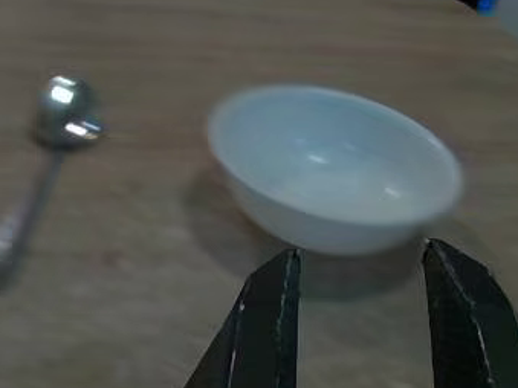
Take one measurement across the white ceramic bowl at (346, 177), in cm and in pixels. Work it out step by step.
True span ≈ 13.2 cm
Endpoints: (210, 132), (446, 210)
Span in the image = √((446 - 210)² + (210 - 132)²) = 249 px
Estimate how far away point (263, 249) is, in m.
0.332
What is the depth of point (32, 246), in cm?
29.5
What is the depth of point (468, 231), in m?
0.391
